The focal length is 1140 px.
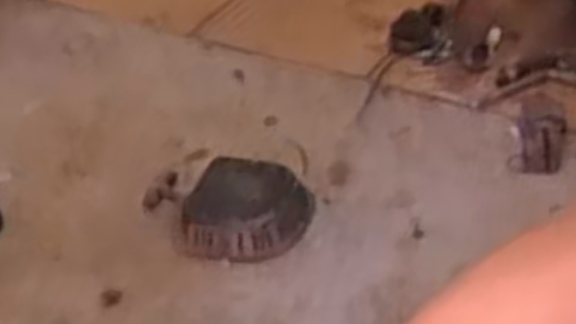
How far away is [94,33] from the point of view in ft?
5.844

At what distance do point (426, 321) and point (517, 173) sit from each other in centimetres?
96.3

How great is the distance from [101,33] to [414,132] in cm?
56.2

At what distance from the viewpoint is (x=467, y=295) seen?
462 millimetres

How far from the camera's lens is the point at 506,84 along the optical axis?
4.971 feet

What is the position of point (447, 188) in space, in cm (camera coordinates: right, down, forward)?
(19.6, 3.3, 139.1)

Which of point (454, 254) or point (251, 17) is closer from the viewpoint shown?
point (454, 254)

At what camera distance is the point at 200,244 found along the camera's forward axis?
54.68 inches

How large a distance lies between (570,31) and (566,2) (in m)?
0.068

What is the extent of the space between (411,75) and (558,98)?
0.217 meters

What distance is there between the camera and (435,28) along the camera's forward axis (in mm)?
1636

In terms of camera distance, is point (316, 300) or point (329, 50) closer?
point (316, 300)

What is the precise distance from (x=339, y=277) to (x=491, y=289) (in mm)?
881

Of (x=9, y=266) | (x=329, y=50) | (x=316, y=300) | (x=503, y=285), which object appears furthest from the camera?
(x=329, y=50)

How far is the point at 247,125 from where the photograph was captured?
1588 millimetres

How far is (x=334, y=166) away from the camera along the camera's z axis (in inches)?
58.67

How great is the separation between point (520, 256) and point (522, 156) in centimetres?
97.6

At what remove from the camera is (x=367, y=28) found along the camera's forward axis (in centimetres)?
169.1

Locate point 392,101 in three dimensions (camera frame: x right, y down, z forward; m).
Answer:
(0.143, -0.083, 1.547)

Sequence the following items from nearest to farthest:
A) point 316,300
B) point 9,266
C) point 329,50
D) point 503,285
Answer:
point 503,285 → point 316,300 → point 9,266 → point 329,50

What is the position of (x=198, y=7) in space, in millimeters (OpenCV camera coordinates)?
(-141, -245, 1821)

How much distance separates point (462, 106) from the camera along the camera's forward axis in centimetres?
150.1
